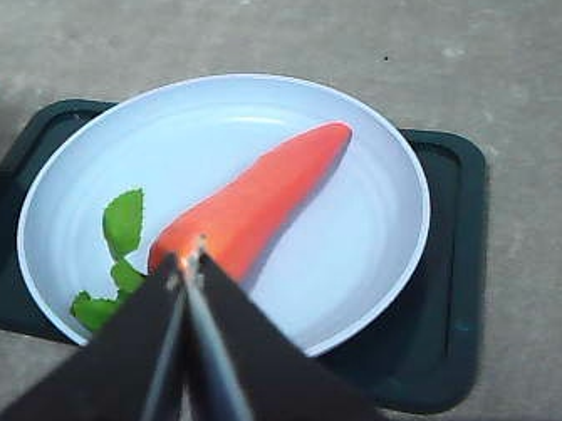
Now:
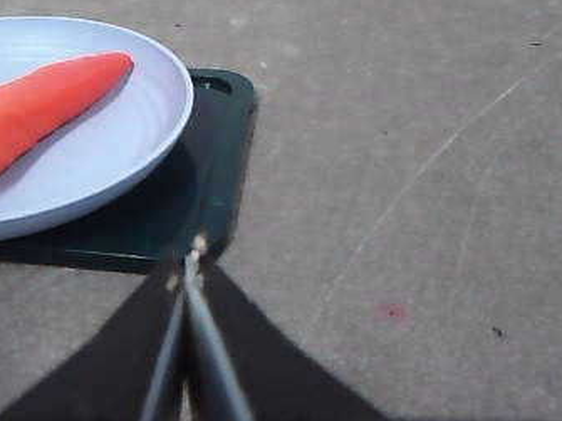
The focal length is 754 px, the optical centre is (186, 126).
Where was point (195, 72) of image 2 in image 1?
[415, 136]
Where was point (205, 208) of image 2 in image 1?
[450, 336]
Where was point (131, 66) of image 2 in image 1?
[349, 135]
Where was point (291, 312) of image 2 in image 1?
out of view
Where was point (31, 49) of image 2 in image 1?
[244, 113]
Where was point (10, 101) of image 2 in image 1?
[243, 208]
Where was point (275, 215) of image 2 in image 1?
[525, 337]
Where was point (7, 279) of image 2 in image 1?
hidden
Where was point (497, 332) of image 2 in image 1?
out of view
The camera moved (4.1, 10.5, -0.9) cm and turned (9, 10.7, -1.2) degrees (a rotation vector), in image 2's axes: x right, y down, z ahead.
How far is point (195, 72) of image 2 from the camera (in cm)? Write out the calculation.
Same point in image 1: (415, 136)
Lens distortion: small
Without the rotation = (415, 136) rotated by (-9, -10.7, 1.2) degrees = (268, 257)
Disparity in y = 257 - 72 = 185 px
Pixels from centre = 257 - 126 = 131 px
Depth = (focal length × move down - pixels from centre × move ahead) / disparity = (754 × 10.5 - 131 × (-0.9)) / 185 = (7917 - (-117.9)) / 185 = 8034.9 / 185 = 43.4 cm
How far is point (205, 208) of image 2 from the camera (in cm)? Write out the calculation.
Same point in image 1: (450, 336)
Lens distortion: small
Without the rotation = (450, 336) rotated by (-9, -10.7, 1.2) degrees = (305, 462)
Disparity in y = 462 - 208 = 254 px
Pixels from centre = 462 - 126 = 336 px
Depth = (focal length × move down - pixels from centre × move ahead) / disparity = (754 × 10.5 - 336 × (-0.9)) / 254 = (7917 - (-302.4)) / 254 = 8219.4 / 254 = 32.4 cm
